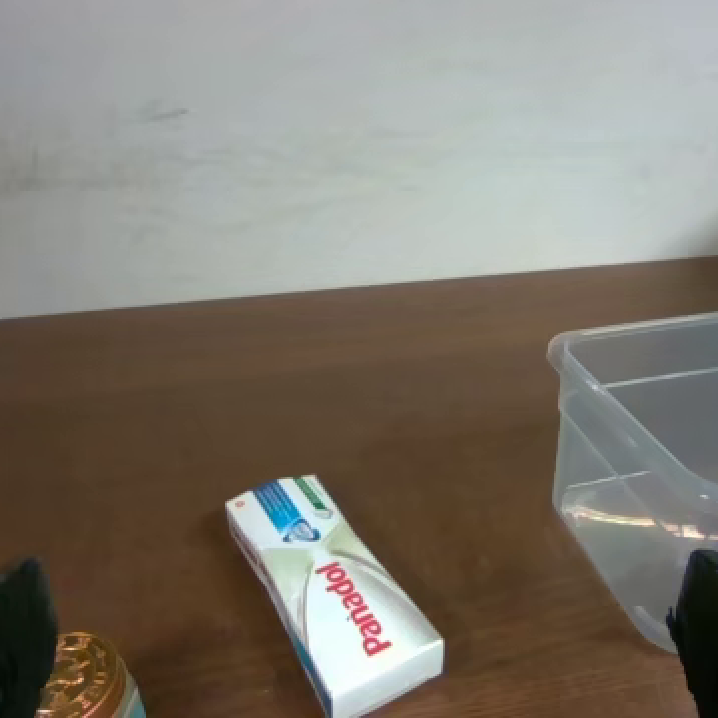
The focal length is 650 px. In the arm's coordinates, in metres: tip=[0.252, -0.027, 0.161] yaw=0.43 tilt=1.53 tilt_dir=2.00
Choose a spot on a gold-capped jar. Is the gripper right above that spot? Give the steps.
Gold-capped jar: pixel (92, 691)
Going straight down, the gripper lands: below the image
Offset right in the image: about -0.091 m
Offset up in the image: about 0.065 m
Image right, in the arm's axes = (cos(yaw), sin(yaw)) = (cos(0.43), sin(0.43)) = (0.909, 0.417)
Image up, in the arm's axes = (-sin(yaw), cos(yaw)) = (-0.417, 0.909)
Move = offset right * image right + offset up * image up = -0.091 * (0.909, 0.417) + 0.065 * (-0.417, 0.909) = (-0.110, 0.021) m
Target = tip + move = (0.252, -0.027) + (-0.110, 0.021) = (0.142, -0.006) m
Length of the move = sqrt((-0.110)^2 + 0.021^2) = 0.112 m
Lined up (within 0.02 m)? 0.112 >= 0.02, so no
